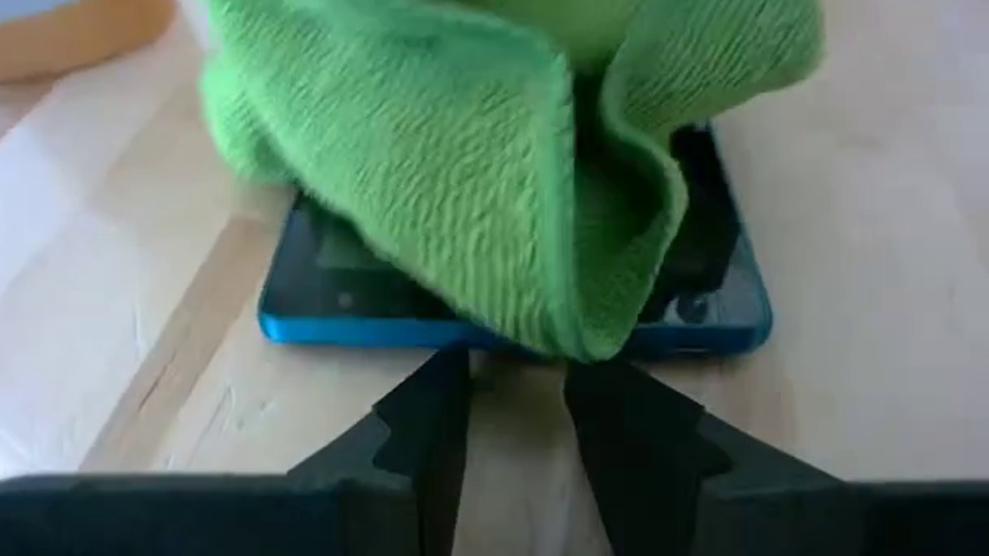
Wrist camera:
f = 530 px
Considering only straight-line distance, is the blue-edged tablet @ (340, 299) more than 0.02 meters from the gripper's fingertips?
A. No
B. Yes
B
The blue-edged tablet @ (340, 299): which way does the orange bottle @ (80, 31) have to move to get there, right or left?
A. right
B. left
A
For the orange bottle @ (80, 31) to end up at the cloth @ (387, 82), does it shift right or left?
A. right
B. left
A
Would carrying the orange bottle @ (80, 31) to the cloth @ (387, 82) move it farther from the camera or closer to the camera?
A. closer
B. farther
A
